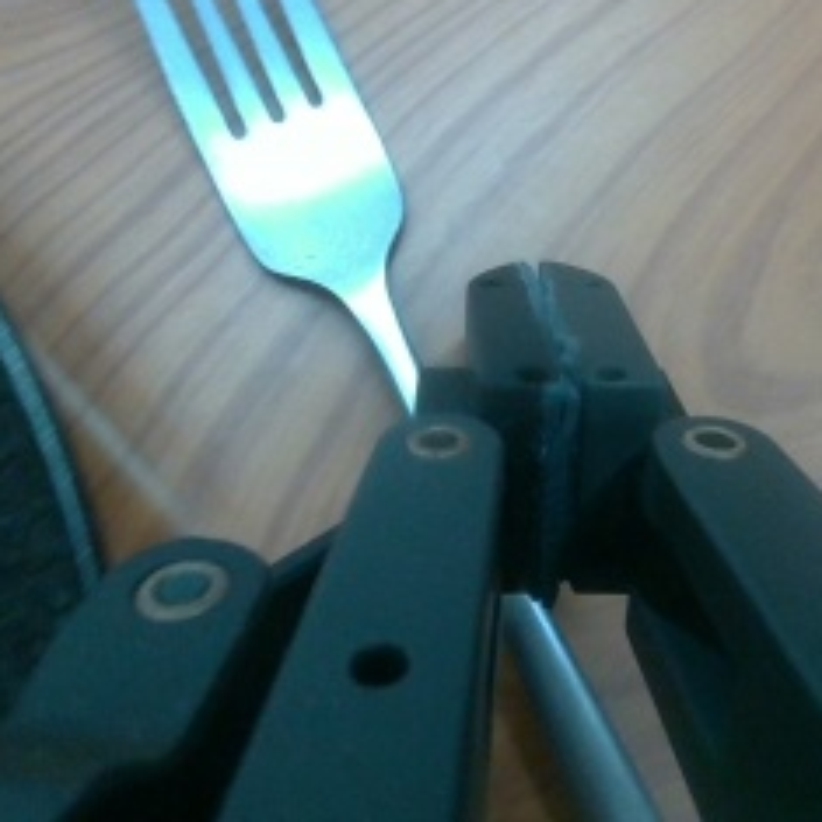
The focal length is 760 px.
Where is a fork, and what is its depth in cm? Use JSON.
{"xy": [313, 176], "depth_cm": 10.8}
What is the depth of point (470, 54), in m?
0.11
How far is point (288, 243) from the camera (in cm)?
10.6
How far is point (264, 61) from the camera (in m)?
0.11
